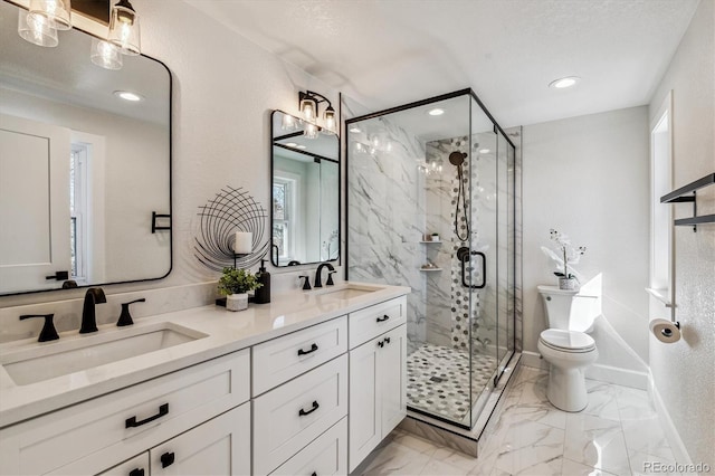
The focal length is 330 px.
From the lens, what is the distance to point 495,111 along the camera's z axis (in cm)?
281

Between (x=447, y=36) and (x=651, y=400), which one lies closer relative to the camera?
(x=447, y=36)

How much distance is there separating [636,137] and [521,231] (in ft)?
3.78

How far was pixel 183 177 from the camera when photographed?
5.00 feet

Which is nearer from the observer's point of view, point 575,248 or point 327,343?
point 327,343

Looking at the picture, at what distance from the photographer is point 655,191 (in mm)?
2504

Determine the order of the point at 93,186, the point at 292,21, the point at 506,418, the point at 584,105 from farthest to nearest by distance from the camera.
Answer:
the point at 584,105 > the point at 506,418 > the point at 292,21 > the point at 93,186

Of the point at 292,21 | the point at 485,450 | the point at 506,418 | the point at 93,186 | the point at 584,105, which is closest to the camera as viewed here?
the point at 93,186

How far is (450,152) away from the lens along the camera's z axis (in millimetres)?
2773

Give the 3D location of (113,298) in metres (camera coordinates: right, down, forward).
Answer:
(-0.96, 0.24, 1.29)

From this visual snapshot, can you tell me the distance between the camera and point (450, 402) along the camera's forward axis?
2.28m

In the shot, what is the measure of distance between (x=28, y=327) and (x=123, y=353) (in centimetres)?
29

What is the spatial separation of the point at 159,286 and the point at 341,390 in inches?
36.9

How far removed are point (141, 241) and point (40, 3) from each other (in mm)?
846

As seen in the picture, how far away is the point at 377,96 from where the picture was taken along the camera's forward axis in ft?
8.21

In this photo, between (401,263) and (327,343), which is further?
(401,263)

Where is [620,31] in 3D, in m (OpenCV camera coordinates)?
(1.37, -1.07, 1.70)

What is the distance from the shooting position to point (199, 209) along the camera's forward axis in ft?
5.21

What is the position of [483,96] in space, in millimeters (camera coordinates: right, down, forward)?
(962, -1082, 2510)

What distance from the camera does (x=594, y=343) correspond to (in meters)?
2.62

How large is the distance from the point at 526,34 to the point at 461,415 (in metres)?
2.27

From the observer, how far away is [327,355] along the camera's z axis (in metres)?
1.45

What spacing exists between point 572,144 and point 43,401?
3672 millimetres
